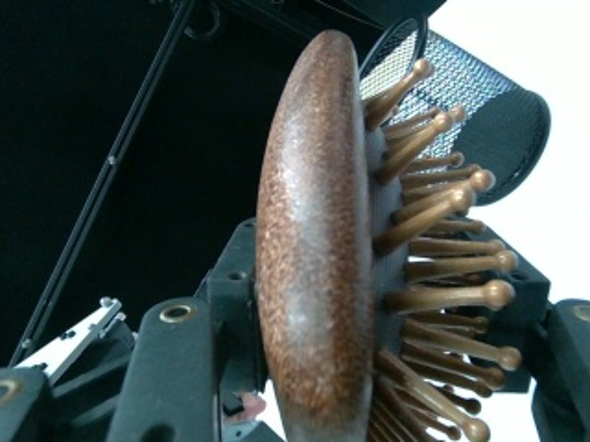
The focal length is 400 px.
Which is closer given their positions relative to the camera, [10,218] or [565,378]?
[565,378]

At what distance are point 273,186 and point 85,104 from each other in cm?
141.5

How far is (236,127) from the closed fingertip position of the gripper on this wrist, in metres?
1.438

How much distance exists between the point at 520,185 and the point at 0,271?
4.358 feet

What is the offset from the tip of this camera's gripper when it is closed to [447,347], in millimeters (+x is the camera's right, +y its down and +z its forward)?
(11, 17, -38)

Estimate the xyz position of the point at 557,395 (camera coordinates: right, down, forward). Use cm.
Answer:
(4.5, 3.0, 6.5)

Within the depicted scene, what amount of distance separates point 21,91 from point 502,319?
146.7cm

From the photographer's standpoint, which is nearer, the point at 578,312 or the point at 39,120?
the point at 578,312

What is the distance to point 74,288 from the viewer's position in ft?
3.967

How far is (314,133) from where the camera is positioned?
0.212 feet

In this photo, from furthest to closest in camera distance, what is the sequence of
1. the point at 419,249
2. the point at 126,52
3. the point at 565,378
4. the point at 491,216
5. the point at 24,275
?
1. the point at 126,52
2. the point at 24,275
3. the point at 491,216
4. the point at 419,249
5. the point at 565,378

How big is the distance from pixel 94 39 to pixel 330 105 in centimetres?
150.4

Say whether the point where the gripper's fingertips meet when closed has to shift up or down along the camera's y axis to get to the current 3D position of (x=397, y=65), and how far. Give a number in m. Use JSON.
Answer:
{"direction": "up", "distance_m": 0.107}

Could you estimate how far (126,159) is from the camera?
1.302 meters

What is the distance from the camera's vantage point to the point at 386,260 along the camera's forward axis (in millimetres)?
73

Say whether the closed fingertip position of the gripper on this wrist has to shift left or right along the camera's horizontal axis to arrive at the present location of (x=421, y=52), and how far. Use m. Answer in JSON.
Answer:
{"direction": "right", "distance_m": 0.048}

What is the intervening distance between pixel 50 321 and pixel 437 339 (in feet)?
4.390

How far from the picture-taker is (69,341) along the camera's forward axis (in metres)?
0.226

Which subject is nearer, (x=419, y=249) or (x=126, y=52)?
(x=419, y=249)

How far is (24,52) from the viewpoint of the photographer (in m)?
1.232

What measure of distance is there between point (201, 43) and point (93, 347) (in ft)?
4.748

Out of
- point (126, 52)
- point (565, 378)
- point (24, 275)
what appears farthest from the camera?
point (126, 52)

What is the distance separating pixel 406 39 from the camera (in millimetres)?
230

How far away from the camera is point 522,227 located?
21.6cm

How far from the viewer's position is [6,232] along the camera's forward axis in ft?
3.832

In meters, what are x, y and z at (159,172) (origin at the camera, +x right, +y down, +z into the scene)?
(-0.440, -0.160, 1.348)

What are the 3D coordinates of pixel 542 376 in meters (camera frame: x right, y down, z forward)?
(0.045, 0.028, 0.069)
